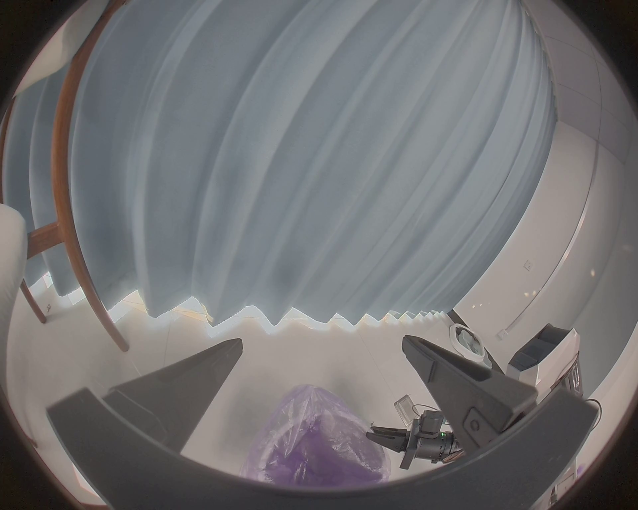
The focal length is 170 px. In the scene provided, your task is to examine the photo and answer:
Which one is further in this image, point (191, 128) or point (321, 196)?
point (321, 196)

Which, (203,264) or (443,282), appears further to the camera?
(443,282)

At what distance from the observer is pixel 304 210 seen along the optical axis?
417 mm

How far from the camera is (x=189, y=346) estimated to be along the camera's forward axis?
0.403 m

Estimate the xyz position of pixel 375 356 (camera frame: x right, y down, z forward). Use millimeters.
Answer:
(258, 467, 707)

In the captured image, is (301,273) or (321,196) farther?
(301,273)

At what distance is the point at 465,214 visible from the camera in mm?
625

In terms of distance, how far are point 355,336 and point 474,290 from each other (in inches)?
57.22

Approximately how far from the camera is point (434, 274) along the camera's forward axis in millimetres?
830

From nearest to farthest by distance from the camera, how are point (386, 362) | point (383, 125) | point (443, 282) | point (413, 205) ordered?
point (383, 125)
point (413, 205)
point (386, 362)
point (443, 282)

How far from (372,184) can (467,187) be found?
1.500ft

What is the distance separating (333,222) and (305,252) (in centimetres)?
10.7

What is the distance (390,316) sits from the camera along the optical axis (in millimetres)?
1026

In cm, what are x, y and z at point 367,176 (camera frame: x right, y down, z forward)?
(10.3, -17.2, 35.1)

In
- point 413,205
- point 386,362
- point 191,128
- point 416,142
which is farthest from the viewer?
point 386,362

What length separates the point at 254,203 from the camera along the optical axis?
12.89 inches

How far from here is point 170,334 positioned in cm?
39.2

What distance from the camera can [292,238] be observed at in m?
0.452

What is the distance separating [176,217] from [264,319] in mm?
465

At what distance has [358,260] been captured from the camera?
1.848ft

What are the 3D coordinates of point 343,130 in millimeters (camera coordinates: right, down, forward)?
(51, -273, 328)

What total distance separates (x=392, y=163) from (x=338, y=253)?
1.023 feet

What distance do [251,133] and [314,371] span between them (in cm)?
69.7
